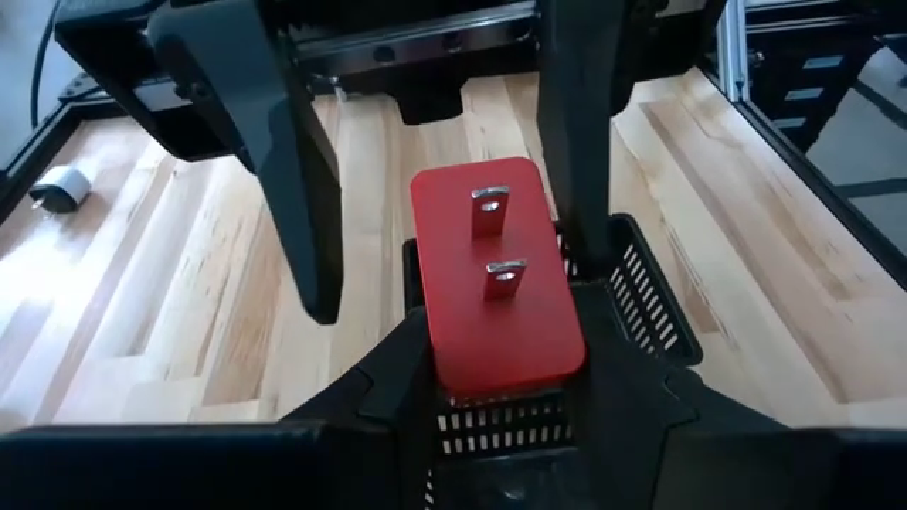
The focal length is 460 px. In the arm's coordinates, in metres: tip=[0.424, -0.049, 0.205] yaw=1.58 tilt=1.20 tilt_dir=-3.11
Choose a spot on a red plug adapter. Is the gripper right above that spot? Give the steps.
Red plug adapter: pixel (495, 284)
Where the gripper would land: (498, 338)
Offset right in the image ≈ -0.001 m
Offset up in the image ≈ -0.007 m (measured in the arm's xy plane; from this camera angle, the point appears above the landing spot)
Image right, in the arm's axes = (cos(yaw), sin(yaw)) = (cos(1.58), sin(1.58)) = (-0.009, 1.000)
Image up, in the arm's axes = (-sin(yaw), cos(yaw)) = (-1.000, -0.009)
Move = offset right × image right + offset up × image up = -0.001 × (-0.009, 1.000) + (-0.007) × (-1.000, -0.009) = (0.007, -0.001) m
New position = tip + move = (0.424, -0.049) + (0.007, -0.001) = (0.431, -0.050) m
Distance to move = √(0.007² + (-0.001)²) = 0.007 m
Lined up (within 0.02 m)? 0.007 < 0.02, so yes
